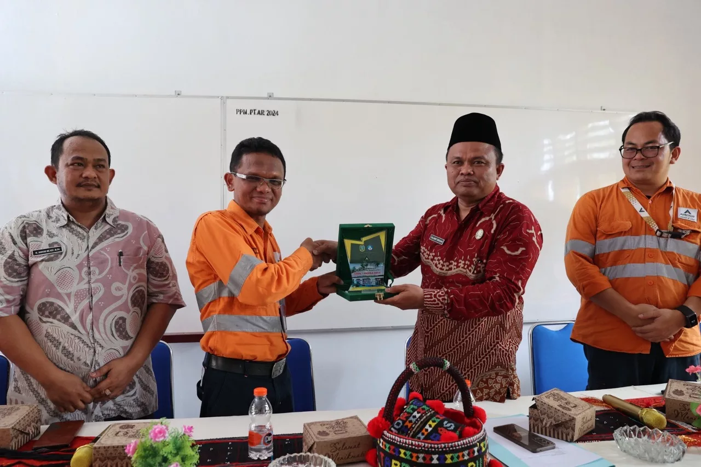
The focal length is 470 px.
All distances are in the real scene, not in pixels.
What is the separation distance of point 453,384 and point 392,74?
8.38 ft

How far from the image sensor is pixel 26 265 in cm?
206

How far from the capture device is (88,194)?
210 cm

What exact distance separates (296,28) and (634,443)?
3.36 m

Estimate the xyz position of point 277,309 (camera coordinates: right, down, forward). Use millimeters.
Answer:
(-342, 356, 2176)

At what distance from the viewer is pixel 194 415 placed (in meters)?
3.58

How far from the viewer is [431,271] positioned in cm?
232

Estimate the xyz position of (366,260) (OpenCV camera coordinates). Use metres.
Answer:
(0.08, 0.14, 2.40)

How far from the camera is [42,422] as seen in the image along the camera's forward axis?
2.07m

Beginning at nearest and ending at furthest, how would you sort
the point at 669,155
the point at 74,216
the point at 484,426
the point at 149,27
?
the point at 484,426, the point at 74,216, the point at 669,155, the point at 149,27

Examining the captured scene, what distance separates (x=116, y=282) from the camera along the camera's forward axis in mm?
2139

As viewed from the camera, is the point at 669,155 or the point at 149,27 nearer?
the point at 669,155

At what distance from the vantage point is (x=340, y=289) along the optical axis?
2.44 meters

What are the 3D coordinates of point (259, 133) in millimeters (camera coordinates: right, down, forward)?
(-692, -761, 3553)

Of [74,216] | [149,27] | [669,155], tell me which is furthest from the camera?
[149,27]

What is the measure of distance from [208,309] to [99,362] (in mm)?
526

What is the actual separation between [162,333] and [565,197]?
3.41 metres

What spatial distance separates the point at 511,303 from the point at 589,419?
531 mm

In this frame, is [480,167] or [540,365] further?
[540,365]

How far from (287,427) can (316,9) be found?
10.1ft

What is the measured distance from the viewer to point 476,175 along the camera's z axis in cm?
221

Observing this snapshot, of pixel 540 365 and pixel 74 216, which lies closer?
pixel 74 216

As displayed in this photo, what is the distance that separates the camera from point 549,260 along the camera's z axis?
401 cm
